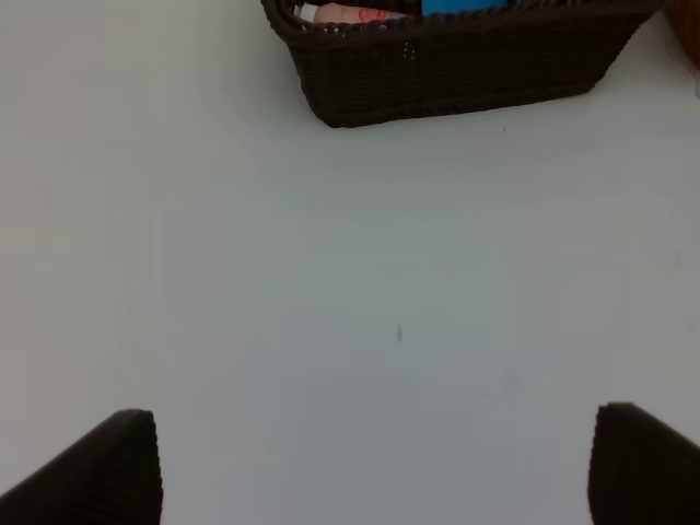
left or right of the jaws: the dark basket at <531, 51>
(A) right
(B) left
(A)
Find how much the dark basket at <531, 51> is above or below the end effector axis, per the wrist camera.
(A) 41 millimeters down
(B) 41 millimeters up
(B)
How far past the fingertips, in the pointing direction, is the tan basket at <684, 30>?
(A) 359 millimeters
(B) 615 millimeters
(A)
Report the tan basket at <684, 30>'s offset above or below the gripper's aim line in the gripper frame.
(A) 47 millimeters down
(B) 47 millimeters up
(B)
Based on this wrist cam shot, is the tan basket at <684, 30> left of where the TCP is now?
(A) Yes
(B) No
(B)
